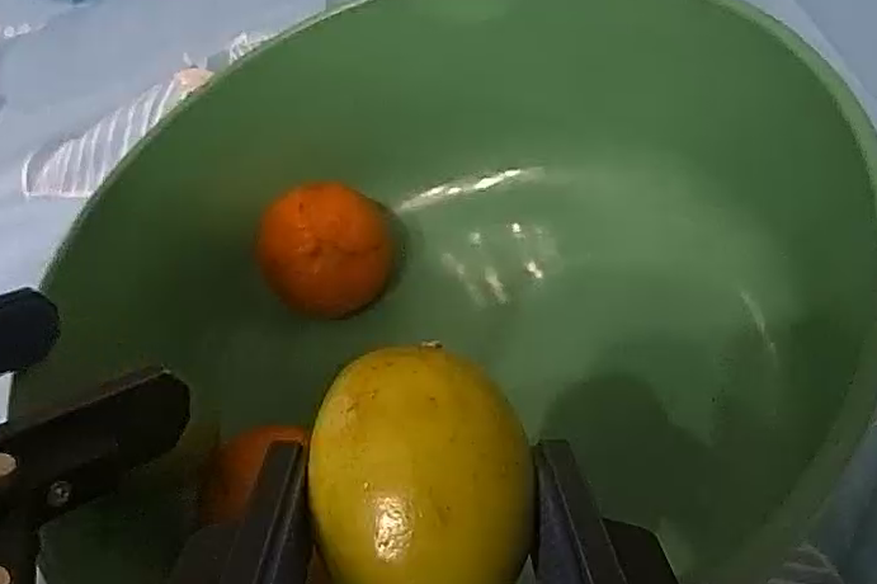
How broad is the orange fruit near 323,240? Report lengths in centimetres. Round it. Write numbers in words.

Four centimetres.

Please identify which of the yellow-green fruit near 422,457 and the orange fruit near 323,240 is nearest the camera.

The yellow-green fruit.

What is the true 3D distance from the orange fruit near 323,240 to the green bowl near 640,199? Report lengths in centimetres. Round it. Write numbers in words.

Ten centimetres.

